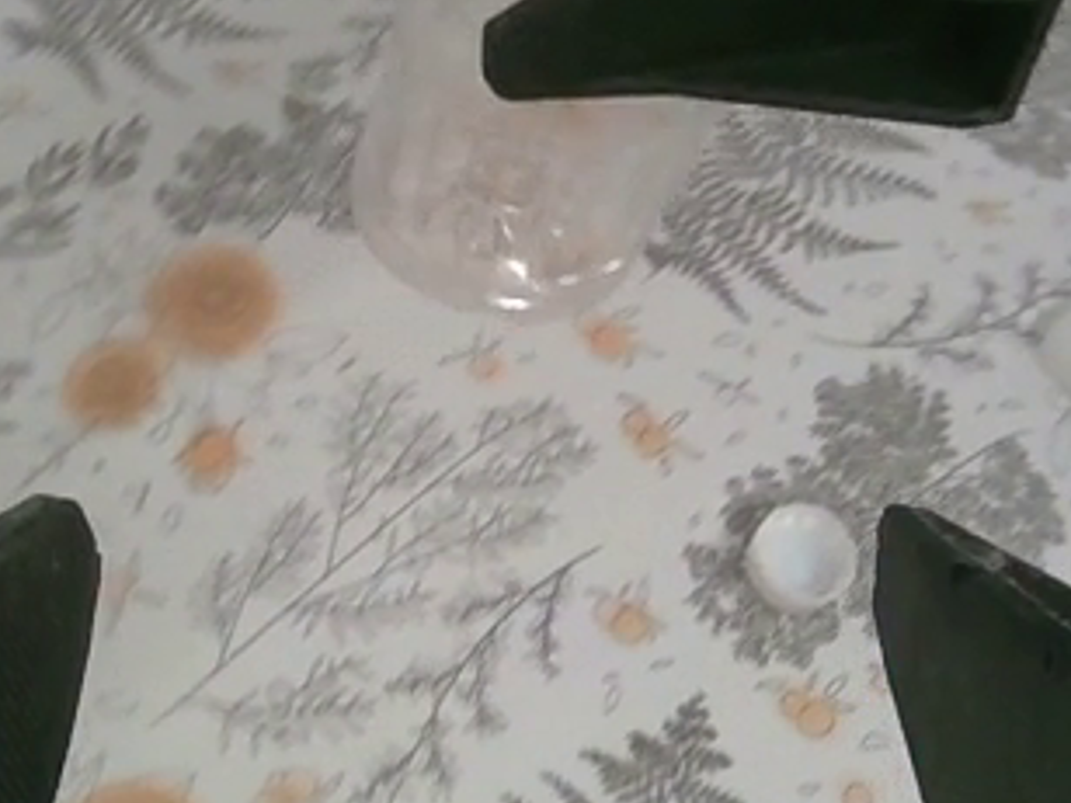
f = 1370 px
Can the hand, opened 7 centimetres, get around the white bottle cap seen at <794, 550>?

yes

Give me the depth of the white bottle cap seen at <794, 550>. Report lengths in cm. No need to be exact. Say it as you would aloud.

forty-one centimetres

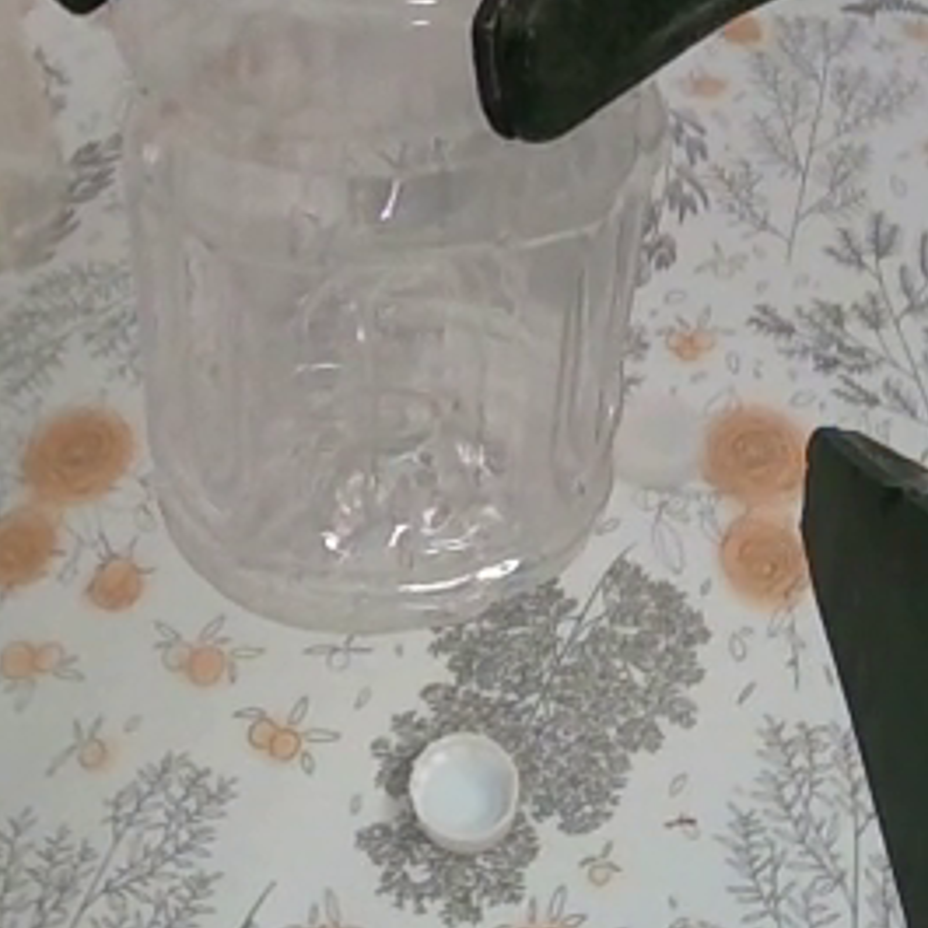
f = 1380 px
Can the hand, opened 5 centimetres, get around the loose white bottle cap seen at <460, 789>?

yes

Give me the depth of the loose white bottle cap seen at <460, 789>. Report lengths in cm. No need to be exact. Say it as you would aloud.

forty centimetres

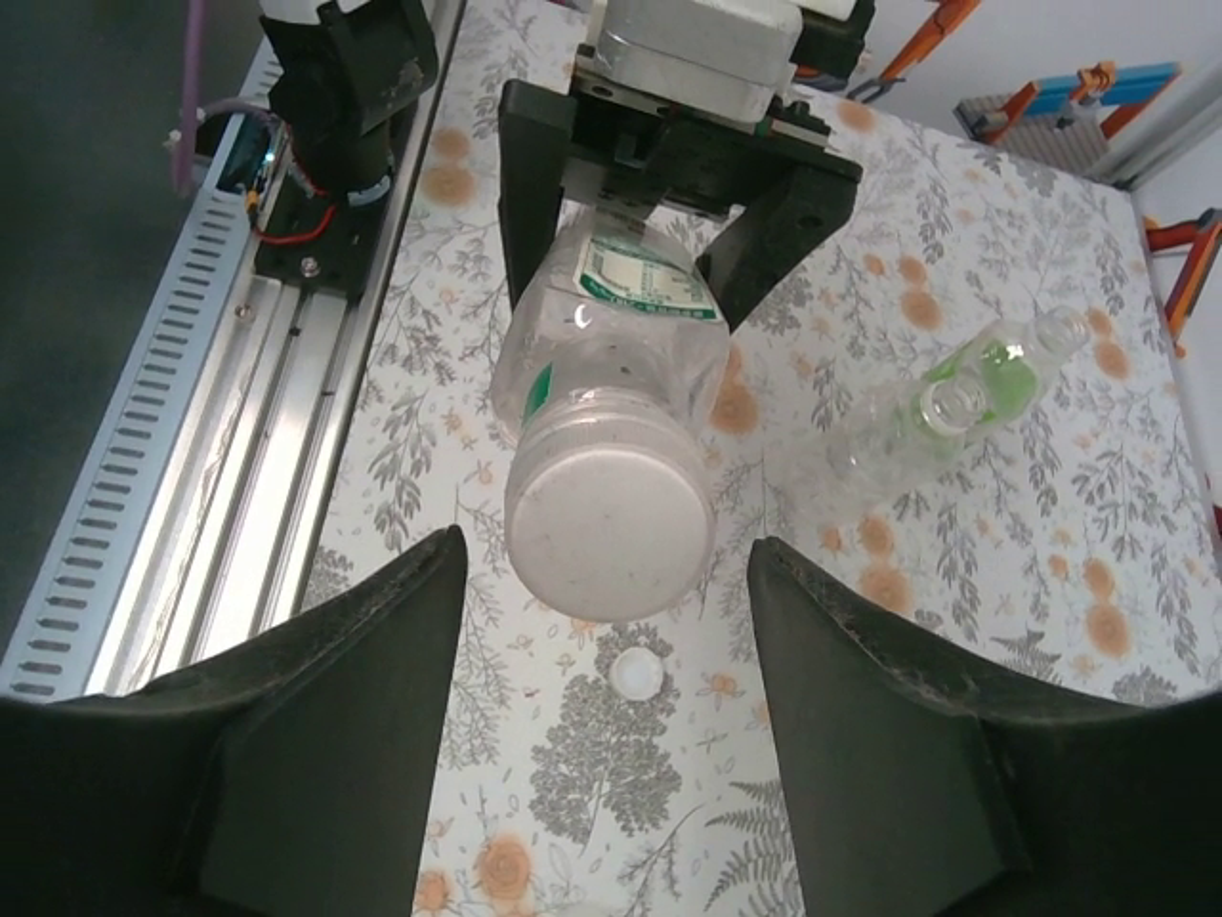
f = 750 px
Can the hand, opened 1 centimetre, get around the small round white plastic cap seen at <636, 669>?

no

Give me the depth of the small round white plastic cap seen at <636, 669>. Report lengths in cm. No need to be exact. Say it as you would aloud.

forty-six centimetres

